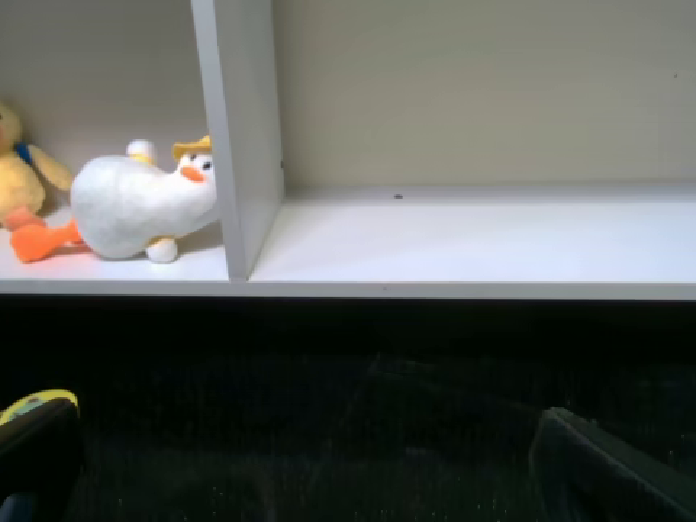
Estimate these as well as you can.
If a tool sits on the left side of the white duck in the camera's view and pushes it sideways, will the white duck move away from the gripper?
no
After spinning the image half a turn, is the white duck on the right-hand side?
yes
